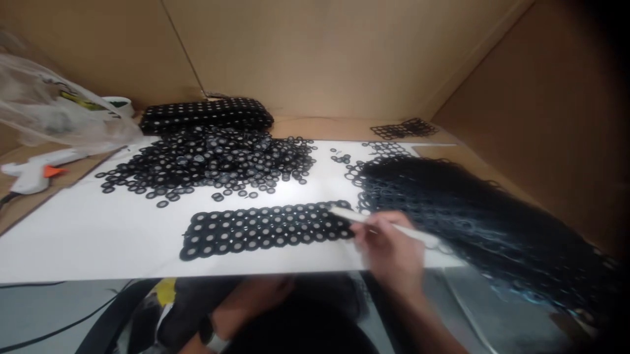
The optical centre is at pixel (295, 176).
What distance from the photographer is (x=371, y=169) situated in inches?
15.83

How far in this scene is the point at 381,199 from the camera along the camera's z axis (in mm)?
330

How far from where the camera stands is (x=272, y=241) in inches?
10.29

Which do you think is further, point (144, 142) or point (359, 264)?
point (144, 142)

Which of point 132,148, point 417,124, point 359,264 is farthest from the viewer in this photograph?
point 417,124

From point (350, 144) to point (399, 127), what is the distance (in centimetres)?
24.6

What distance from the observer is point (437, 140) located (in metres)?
0.528

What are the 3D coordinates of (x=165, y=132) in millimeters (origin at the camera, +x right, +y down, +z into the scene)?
(-331, -150, 398)

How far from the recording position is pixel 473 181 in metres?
0.369

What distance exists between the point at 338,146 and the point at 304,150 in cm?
11.2

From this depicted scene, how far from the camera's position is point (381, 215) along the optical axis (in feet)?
0.698

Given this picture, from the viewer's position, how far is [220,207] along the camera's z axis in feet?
0.983

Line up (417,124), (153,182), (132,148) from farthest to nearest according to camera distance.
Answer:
(417,124) → (132,148) → (153,182)

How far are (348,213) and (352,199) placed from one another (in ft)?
0.343

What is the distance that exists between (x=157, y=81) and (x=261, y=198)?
0.566 meters

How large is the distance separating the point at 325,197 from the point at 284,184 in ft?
0.319

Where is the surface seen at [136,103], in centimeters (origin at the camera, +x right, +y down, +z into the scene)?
(-47.6, -29.4, 46.7)

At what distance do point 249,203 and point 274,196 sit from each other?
0.052 metres

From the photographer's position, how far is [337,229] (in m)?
0.285

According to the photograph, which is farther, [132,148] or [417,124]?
[417,124]

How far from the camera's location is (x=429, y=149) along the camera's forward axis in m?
0.491

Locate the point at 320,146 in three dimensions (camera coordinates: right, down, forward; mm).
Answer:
(75, -120, 460)
